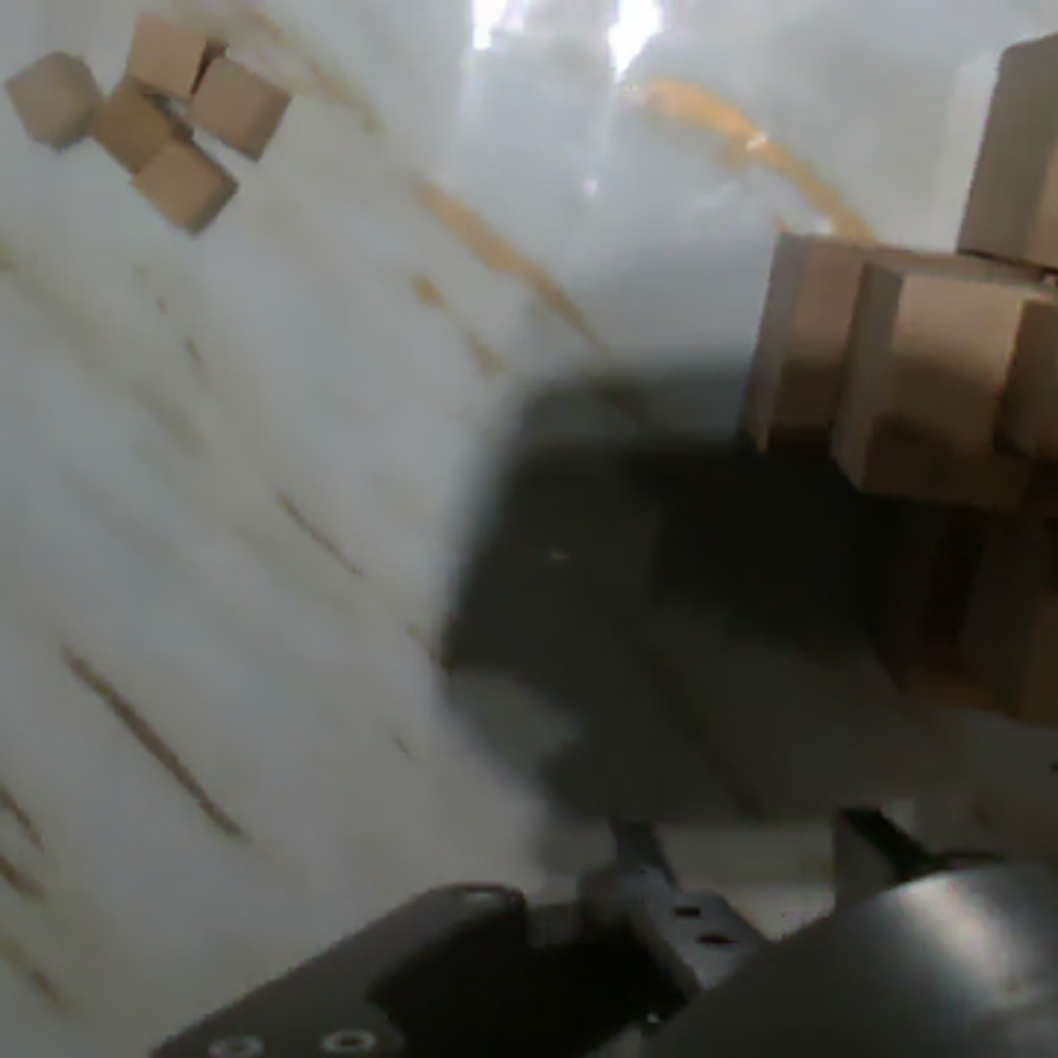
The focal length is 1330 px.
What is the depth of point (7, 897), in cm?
47.3
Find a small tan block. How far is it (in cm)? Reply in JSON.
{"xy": [51, 89], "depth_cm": 38.4}
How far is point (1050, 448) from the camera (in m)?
0.272
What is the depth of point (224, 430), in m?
0.422
